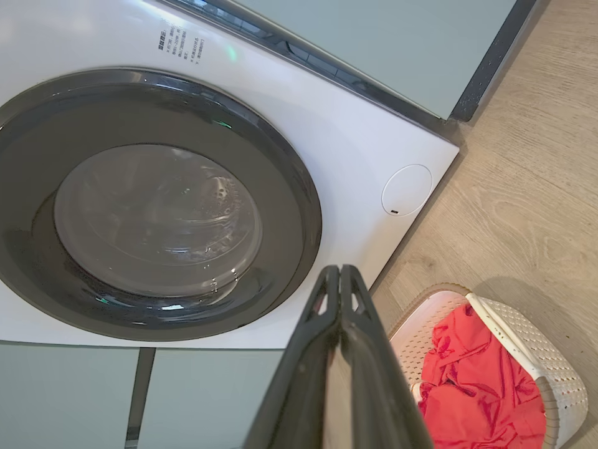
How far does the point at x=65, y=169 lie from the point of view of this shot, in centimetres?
45.9 cm
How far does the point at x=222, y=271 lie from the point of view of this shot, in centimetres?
62.4 cm
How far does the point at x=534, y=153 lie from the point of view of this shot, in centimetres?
45.7 cm
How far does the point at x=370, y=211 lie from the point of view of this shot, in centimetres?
60.5 cm
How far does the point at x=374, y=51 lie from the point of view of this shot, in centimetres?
45.6 cm
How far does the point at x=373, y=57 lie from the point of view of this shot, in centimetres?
46.1 cm
